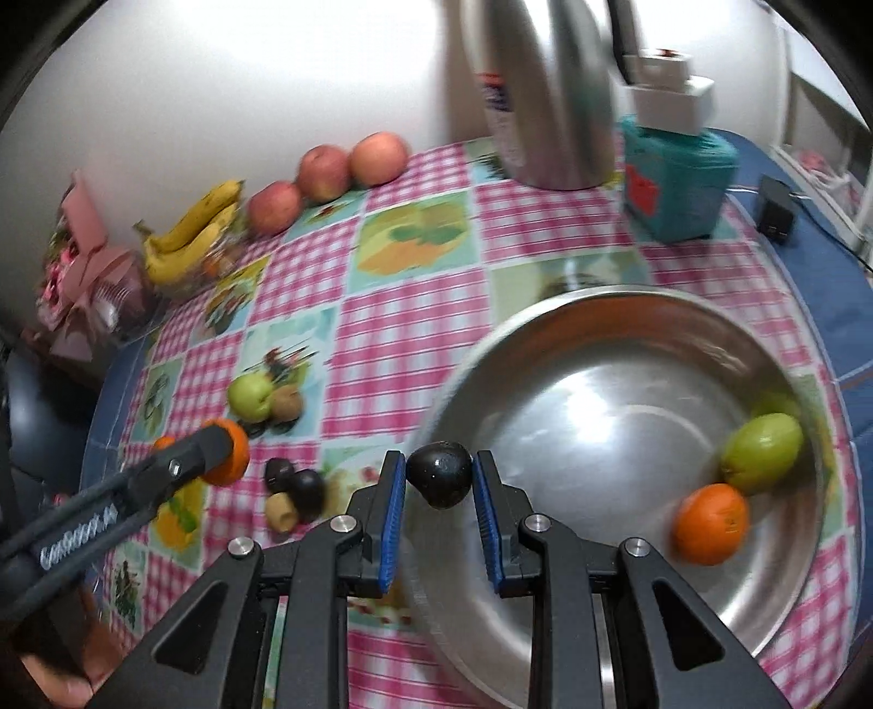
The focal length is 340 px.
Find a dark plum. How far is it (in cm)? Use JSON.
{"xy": [439, 473], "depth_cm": 12.0}
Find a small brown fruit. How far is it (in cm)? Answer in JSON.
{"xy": [281, 511], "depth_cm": 18.3}
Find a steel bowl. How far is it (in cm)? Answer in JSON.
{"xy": [600, 349], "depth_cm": 17.9}
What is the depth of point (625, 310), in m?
0.166
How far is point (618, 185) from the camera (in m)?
0.247
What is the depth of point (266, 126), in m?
0.322
